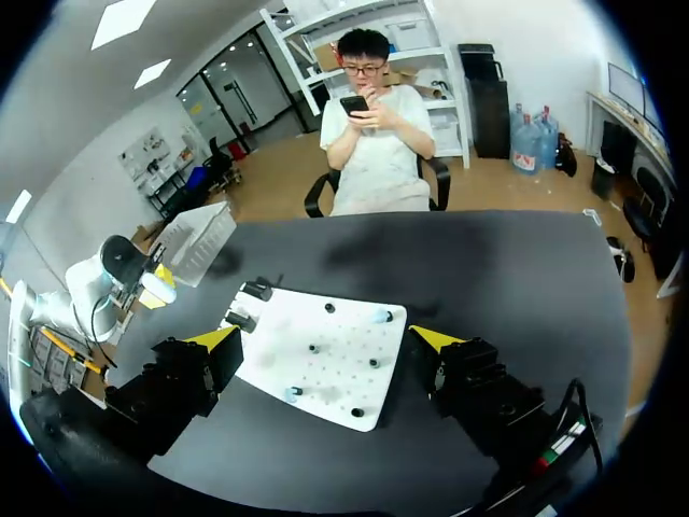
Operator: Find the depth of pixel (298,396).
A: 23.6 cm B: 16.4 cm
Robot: A
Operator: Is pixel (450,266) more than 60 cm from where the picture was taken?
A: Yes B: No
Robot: B
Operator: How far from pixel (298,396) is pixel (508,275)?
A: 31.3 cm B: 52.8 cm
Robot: A
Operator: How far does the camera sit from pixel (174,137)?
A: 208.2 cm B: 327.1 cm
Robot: B
